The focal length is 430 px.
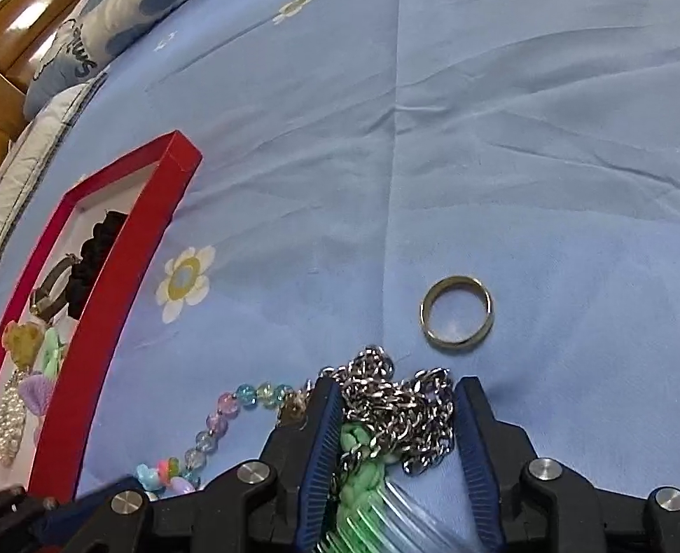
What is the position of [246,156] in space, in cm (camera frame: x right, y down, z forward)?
(-5.8, -7.2, 25.1)

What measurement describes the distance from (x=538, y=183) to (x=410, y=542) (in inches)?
4.84

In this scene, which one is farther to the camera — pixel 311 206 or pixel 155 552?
pixel 311 206

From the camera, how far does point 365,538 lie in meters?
0.10

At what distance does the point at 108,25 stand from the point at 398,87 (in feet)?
2.86

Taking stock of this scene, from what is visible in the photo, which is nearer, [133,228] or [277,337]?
[277,337]

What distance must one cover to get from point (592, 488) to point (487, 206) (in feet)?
0.34

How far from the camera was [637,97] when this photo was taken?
0.13 m

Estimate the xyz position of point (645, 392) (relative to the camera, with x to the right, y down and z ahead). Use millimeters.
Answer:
(78, 30, 88)

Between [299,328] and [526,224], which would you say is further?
[299,328]

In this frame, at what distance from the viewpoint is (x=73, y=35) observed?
75.9cm

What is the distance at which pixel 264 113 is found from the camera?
0.878ft

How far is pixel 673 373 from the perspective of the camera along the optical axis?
8.6 centimetres

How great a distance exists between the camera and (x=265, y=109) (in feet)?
0.89

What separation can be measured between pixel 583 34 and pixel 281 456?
0.719 ft

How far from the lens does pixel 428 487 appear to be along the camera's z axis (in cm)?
10.7

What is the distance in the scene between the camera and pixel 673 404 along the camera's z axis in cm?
8.2
